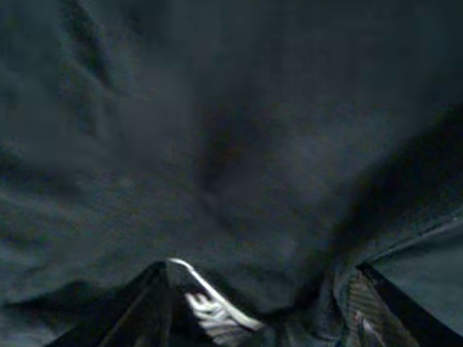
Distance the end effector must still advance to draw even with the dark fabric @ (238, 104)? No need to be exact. 3 cm
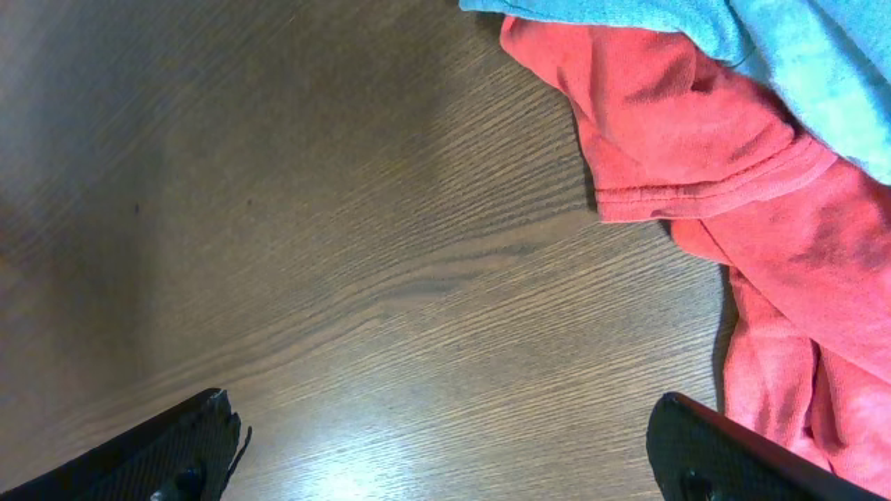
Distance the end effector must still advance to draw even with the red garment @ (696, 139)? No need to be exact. 11 cm
